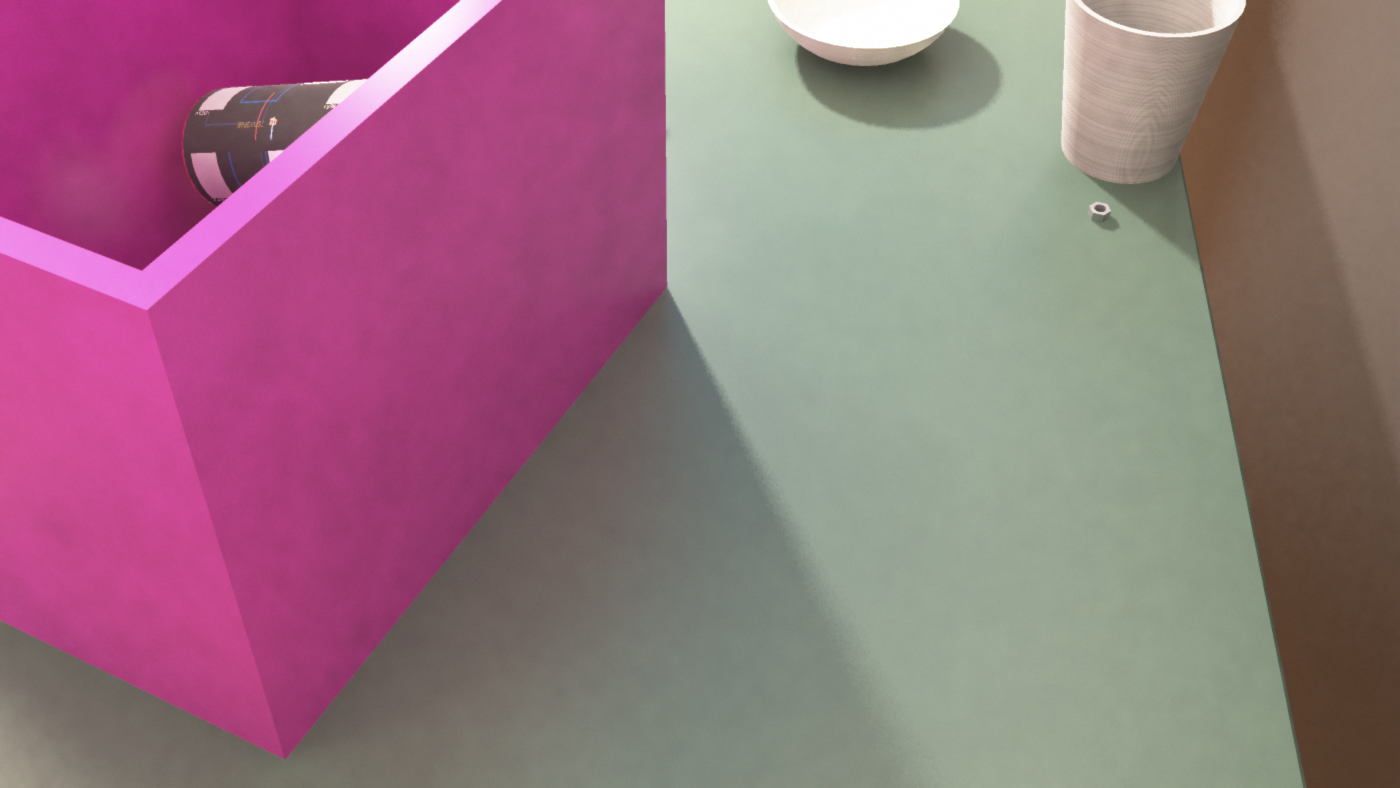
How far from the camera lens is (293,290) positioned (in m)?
0.500

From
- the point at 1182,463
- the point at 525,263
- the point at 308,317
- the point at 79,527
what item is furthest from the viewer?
the point at 1182,463

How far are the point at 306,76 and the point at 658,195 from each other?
7.42 inches

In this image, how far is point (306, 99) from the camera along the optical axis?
66.1 cm

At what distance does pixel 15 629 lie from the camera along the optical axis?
0.636 meters

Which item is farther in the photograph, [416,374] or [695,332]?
[695,332]

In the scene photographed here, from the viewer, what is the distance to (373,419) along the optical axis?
0.571m

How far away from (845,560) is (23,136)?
1.203 ft

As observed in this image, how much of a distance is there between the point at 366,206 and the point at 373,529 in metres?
0.135

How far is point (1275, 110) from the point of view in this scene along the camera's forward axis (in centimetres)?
115.9

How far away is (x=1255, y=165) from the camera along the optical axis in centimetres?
120.1

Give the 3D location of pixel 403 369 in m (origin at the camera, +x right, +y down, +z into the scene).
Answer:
(-0.106, -0.009, 0.579)

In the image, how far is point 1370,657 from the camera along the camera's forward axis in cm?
89.6

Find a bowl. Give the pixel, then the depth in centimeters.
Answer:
(864, 27), 94.7 centimeters

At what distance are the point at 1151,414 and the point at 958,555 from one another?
12.7 centimetres

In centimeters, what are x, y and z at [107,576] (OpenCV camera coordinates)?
(-20.7, 6.4, 56.4)

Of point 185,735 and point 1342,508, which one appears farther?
point 1342,508

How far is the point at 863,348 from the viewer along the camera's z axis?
0.756 m
